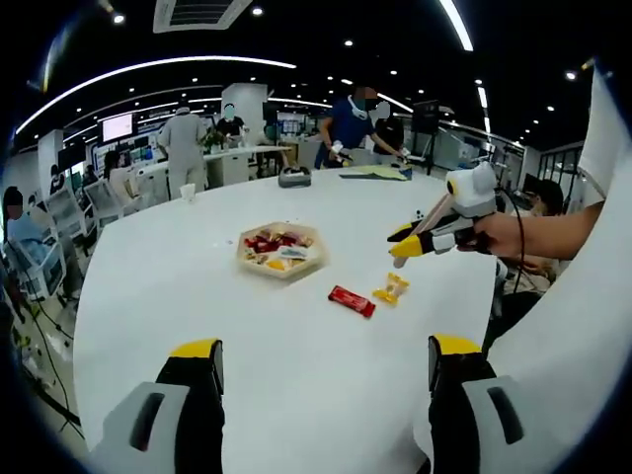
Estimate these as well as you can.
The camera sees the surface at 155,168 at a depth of 190 cm.
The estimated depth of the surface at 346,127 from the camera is 154 cm.
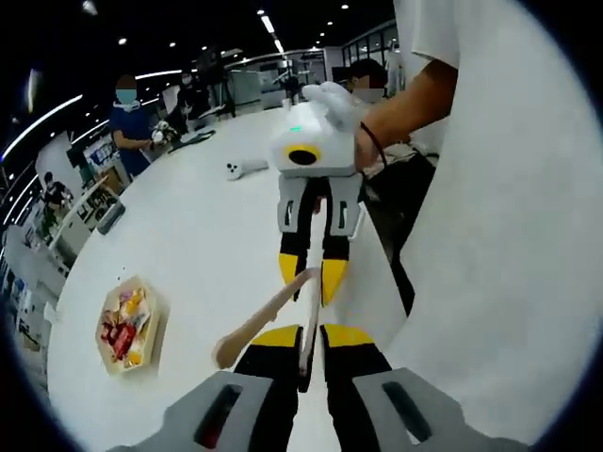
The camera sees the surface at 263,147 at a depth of 72 cm.
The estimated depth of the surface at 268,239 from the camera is 36 cm.
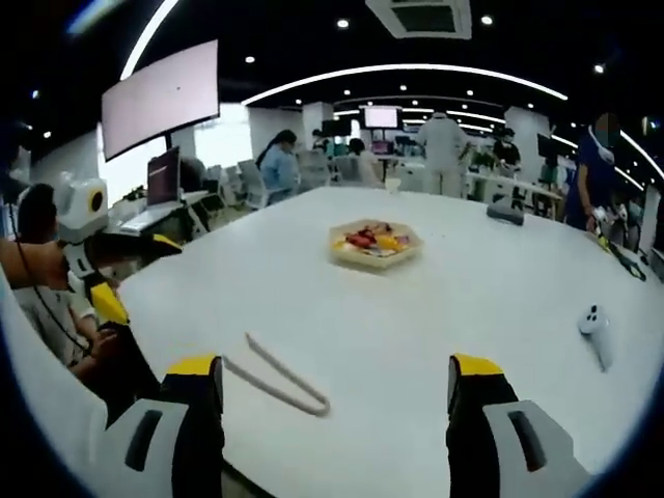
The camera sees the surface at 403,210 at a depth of 76 cm.
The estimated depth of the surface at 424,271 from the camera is 40 cm.
